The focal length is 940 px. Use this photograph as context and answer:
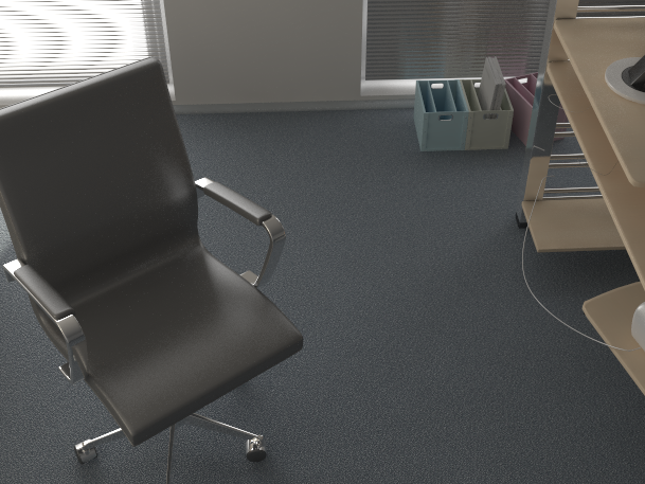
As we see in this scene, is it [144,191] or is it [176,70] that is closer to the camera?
[144,191]

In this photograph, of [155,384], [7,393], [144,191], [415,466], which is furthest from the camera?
[7,393]

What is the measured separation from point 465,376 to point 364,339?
35cm

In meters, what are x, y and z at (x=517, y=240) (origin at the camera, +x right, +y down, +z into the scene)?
(0.72, 0.00, 3.46)

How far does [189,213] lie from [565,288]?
141 cm

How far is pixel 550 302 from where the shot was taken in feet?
10.6

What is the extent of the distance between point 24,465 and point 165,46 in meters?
1.95

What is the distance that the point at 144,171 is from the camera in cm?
247

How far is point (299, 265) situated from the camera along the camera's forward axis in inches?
133

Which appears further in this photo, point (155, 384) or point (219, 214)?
point (219, 214)

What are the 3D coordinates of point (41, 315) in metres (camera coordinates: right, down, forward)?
(-0.73, 0.19, 2.50)

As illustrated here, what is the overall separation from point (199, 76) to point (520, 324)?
1.75m

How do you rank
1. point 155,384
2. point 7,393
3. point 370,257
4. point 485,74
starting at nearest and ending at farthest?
point 155,384 → point 7,393 → point 370,257 → point 485,74

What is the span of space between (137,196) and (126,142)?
15 cm

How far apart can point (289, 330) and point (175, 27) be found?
1867 mm

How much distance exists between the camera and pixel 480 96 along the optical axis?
3.92m

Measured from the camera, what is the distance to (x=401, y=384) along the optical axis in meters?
2.96

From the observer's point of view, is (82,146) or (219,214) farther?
(219,214)

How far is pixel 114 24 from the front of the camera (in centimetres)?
388

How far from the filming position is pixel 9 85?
4.05 metres

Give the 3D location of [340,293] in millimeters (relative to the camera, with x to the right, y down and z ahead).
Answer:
(63, 178, 3261)

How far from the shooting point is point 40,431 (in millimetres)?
2852

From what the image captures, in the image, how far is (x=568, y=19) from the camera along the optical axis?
291cm
